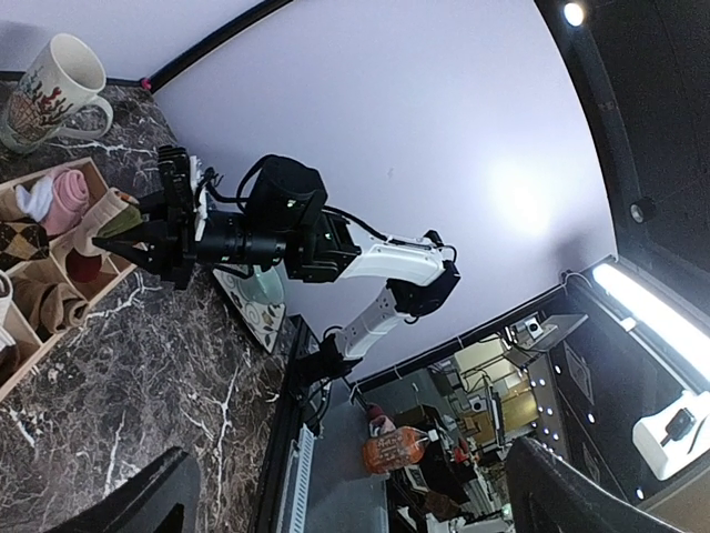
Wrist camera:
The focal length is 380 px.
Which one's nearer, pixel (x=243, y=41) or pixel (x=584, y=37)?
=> pixel (x=243, y=41)
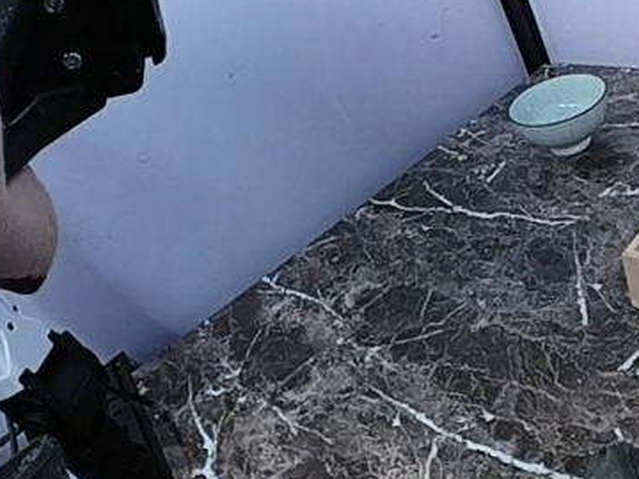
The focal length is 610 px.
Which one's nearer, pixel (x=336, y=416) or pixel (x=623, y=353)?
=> pixel (x=623, y=353)
